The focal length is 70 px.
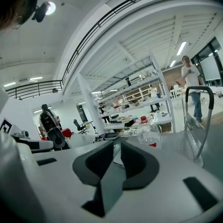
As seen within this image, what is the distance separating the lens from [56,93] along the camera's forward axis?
3412 mm

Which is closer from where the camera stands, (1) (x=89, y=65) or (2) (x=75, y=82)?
(1) (x=89, y=65)

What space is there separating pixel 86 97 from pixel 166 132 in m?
2.42

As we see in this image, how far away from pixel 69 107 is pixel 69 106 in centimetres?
15.0

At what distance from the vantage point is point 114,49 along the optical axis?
164.9 cm

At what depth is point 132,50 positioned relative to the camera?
180.2 cm

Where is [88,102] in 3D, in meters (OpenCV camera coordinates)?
(-0.754, -0.271, 2.067)

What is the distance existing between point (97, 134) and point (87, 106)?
173.1 cm

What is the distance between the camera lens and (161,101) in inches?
38.20

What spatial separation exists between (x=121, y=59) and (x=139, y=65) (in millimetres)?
1589

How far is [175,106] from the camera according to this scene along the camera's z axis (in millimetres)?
2618

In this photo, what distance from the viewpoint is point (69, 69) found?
2848 mm

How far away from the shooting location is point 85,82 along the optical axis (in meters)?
2.06

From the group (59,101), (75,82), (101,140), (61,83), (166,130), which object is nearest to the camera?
(166,130)

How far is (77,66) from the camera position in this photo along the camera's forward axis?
1.93 meters

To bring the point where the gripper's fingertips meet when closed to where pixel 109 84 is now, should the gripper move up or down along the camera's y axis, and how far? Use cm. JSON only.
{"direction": "up", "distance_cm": 91.7}

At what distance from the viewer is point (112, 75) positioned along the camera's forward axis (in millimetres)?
1373

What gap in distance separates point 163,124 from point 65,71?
5055 millimetres

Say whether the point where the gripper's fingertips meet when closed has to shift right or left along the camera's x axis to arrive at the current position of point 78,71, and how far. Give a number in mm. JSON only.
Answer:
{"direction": "left", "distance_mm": 1182}

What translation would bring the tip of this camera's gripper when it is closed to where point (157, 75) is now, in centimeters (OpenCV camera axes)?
(75.6, -65.6, 76.3)

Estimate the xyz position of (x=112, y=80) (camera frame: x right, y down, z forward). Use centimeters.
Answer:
(3.5, -88.2, 175.2)

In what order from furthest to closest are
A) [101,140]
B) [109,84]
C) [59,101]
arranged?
[59,101], [109,84], [101,140]

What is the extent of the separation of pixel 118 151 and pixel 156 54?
13.241 feet

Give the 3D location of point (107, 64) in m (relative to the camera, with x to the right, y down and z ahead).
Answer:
(-0.200, -1.970, 2.391)

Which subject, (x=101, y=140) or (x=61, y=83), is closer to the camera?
(x=101, y=140)

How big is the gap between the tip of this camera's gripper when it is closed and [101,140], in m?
1.80

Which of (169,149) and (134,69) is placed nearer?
(169,149)
